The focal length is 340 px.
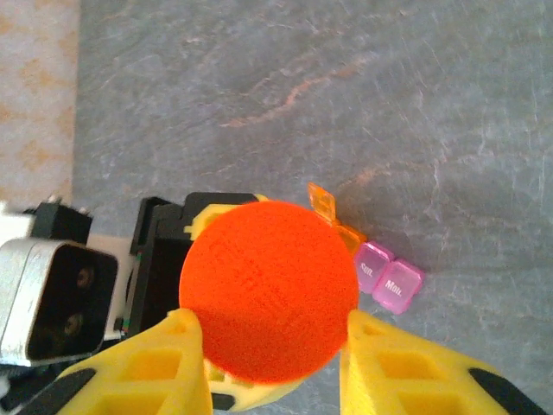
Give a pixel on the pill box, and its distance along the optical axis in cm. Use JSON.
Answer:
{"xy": [378, 274], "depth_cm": 28.6}

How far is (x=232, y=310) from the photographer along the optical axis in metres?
0.082

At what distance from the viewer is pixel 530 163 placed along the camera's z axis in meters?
0.241

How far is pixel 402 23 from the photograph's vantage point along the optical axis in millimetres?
283

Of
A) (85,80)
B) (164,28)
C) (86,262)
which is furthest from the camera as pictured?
(85,80)

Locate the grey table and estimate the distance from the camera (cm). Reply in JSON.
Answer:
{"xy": [259, 86], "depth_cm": 36.9}

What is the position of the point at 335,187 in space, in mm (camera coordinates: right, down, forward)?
(54, -17, 326)

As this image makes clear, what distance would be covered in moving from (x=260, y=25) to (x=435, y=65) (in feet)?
0.626

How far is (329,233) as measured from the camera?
87mm

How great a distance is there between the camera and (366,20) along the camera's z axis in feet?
0.983

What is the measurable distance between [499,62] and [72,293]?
11.94 inches

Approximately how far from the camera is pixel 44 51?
0.605m

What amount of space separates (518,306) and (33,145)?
0.760 meters

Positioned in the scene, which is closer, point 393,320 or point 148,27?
point 393,320

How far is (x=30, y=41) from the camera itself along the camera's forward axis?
58.5cm

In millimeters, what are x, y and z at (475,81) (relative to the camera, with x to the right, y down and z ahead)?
(150, -94, 257)

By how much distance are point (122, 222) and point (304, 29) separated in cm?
39.4

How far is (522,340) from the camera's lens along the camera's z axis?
0.820 feet

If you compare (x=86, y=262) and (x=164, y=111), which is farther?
(x=164, y=111)
